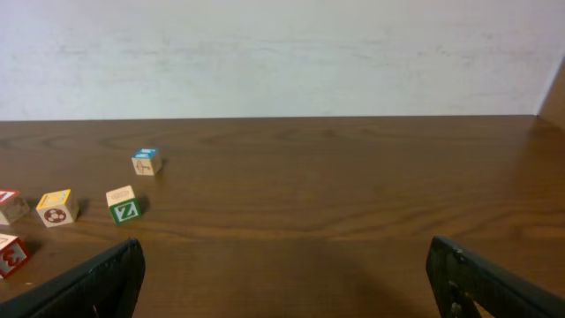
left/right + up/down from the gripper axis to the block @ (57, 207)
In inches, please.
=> 10.4 to the left, 4.8 down
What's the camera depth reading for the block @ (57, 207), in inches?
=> 13.2
